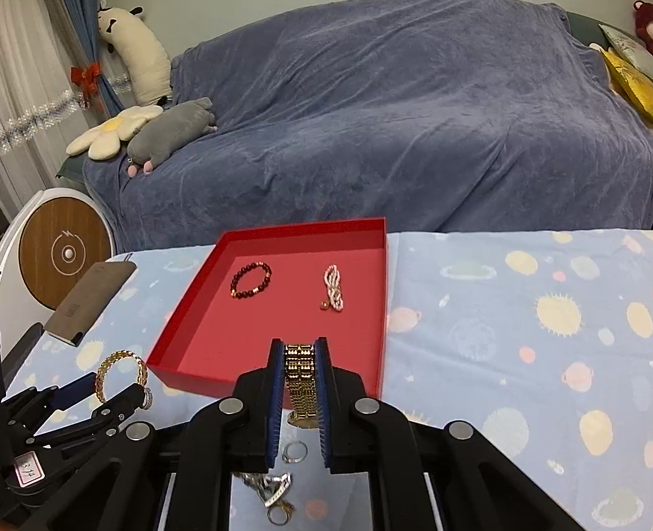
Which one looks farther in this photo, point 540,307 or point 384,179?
point 384,179

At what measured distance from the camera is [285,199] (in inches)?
34.97

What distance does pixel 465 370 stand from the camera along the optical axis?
0.258 meters

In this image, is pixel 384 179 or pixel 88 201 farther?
pixel 88 201

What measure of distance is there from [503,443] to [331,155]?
0.771 meters

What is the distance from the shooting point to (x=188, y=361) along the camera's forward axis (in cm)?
32.6

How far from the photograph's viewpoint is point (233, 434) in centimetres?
6.8

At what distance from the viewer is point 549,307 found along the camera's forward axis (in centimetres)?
28.2

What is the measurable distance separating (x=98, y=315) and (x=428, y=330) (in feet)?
1.706

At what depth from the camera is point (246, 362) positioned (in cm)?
31.6

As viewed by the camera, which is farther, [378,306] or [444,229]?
[444,229]

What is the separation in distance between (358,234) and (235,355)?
21.9 cm

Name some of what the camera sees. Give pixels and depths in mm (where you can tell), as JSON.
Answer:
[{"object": "gold link bracelet", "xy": [299, 372]}, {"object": "red tray", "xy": [179, 323], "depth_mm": 331}, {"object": "spotted blue cloth", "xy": [522, 342], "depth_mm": 261}]

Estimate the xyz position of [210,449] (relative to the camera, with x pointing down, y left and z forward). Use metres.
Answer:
(0.042, 0.025, 0.057)

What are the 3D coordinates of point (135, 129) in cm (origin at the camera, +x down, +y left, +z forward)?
(-57.2, 77.6, 99.8)

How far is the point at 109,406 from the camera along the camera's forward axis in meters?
0.154

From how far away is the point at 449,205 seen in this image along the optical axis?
2.535 ft

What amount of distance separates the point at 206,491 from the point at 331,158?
837 millimetres
